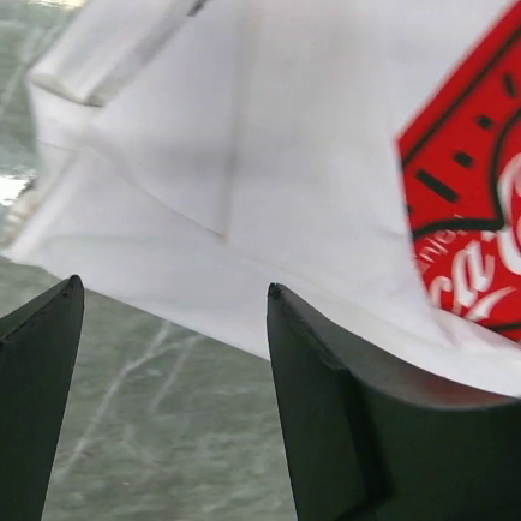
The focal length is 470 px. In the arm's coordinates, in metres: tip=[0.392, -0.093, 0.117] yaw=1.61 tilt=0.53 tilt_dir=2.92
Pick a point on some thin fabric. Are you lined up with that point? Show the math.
Thin fabric: pixel (240, 169)
Going straight down, the gripper lands at: (153, 196)
Offset right in the image ~ 0.047 m
Offset up in the image ~ 0.013 m
Image right, in the arm's axes = (cos(yaw), sin(yaw)) = (cos(1.61), sin(1.61)) = (-0.039, 0.999)
Image up, in the arm's axes = (-sin(yaw), cos(yaw)) = (-0.999, -0.039)
Move = offset right * image right + offset up * image up = 0.047 * (-0.039, 0.999) + 0.013 * (-0.999, -0.039) = (-0.015, 0.046) m
Goal = tip + move = (0.392, -0.093) + (-0.015, 0.046) = (0.377, -0.047) m
Distance to move = sqrt((-0.015)**2 + 0.046**2) = 0.048 m
Lined up (within 0.02 m)? 0.048 >= 0.02, so no
